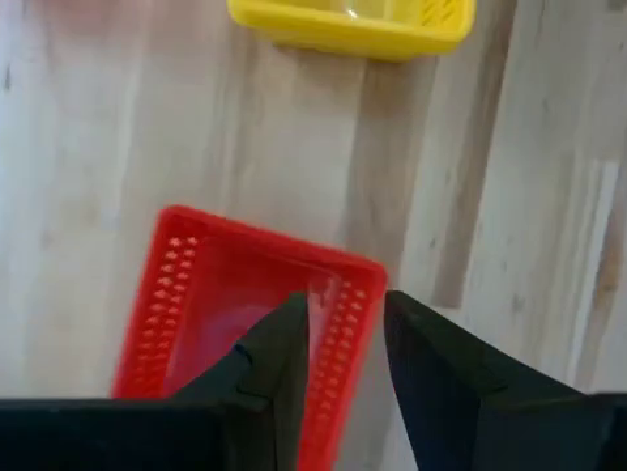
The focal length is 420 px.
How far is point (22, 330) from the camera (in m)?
0.26
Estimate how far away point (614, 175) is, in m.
0.28
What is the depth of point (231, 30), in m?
0.26
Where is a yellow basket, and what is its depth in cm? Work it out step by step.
Position in the image: (352, 24)
Endpoints: (255, 30), (470, 30)
Span in pixels = 470 - 255 = 215 px
True span ≈ 10.9 cm
Distance = focal length · true span / span in pixels = 420 · 10.9 / 215 = 21.3 cm
